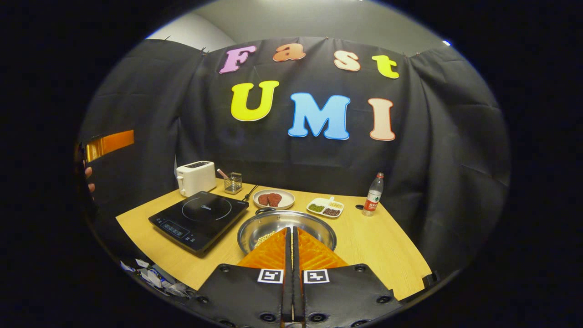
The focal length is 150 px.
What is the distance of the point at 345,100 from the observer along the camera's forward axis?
2.511 feet

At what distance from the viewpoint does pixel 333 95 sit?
2.536 feet

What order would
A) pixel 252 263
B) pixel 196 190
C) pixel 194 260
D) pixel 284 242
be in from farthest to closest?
pixel 196 190 → pixel 194 260 → pixel 284 242 → pixel 252 263

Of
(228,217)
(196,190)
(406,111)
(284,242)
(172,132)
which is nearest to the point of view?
(284,242)

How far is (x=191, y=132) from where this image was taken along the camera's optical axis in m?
0.882

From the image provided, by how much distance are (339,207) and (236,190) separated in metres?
0.543

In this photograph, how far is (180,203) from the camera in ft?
1.443

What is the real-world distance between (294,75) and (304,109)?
0.297 m

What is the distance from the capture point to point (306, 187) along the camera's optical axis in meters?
0.895

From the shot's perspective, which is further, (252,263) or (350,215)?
(350,215)

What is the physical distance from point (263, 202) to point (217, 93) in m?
0.927

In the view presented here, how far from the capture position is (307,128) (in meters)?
0.833

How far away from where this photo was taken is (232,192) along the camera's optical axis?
727 millimetres

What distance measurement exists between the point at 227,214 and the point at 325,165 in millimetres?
617

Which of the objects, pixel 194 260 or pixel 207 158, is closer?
pixel 194 260

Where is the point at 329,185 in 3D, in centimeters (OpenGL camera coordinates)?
(22.5, -12.5, -87.0)

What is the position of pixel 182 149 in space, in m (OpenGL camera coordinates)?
(-0.852, 0.162, -0.893)

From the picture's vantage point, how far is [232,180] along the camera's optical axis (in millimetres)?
750

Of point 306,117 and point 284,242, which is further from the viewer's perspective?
point 306,117

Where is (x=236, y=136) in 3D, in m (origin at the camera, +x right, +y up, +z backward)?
(-0.375, 0.232, -0.904)

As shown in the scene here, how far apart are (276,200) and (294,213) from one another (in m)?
0.218

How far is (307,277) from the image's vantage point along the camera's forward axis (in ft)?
0.202

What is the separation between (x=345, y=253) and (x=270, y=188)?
0.627 metres
